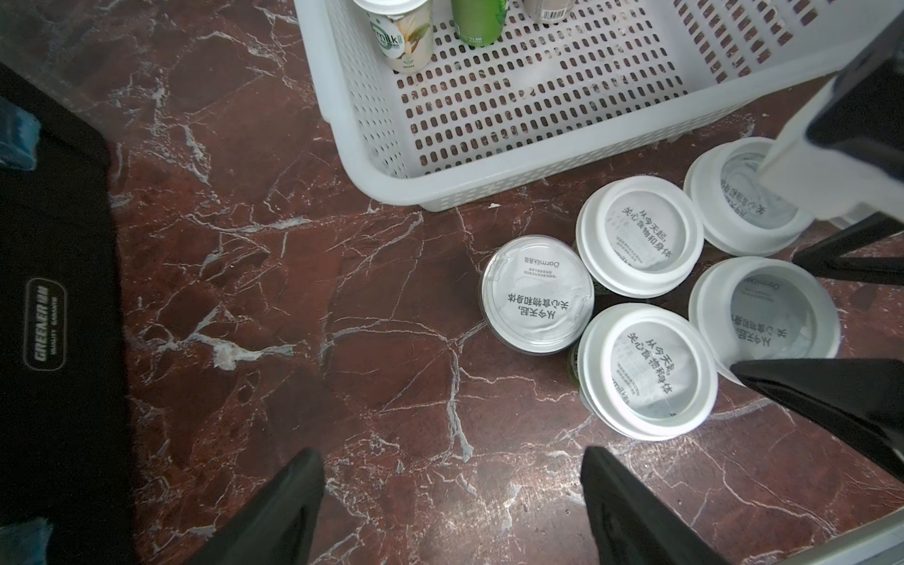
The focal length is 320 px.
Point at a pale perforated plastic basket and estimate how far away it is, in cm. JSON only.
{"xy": [582, 89], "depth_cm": 29.6}
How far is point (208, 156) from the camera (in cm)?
29.6
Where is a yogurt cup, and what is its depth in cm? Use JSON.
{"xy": [535, 279], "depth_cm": 20.8}
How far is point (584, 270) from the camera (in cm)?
20.3
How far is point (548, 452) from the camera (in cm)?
23.6
